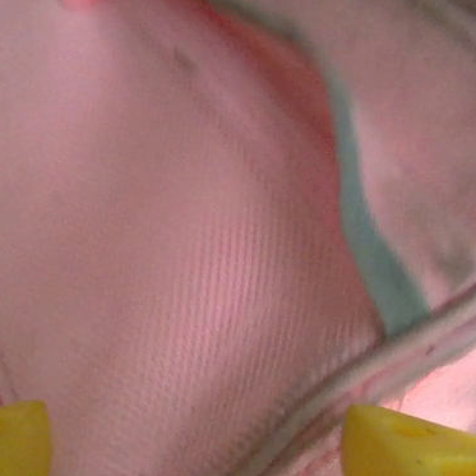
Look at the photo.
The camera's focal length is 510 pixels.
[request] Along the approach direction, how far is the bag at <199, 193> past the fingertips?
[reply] 72 millimetres
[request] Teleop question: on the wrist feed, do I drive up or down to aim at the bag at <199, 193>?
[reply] up
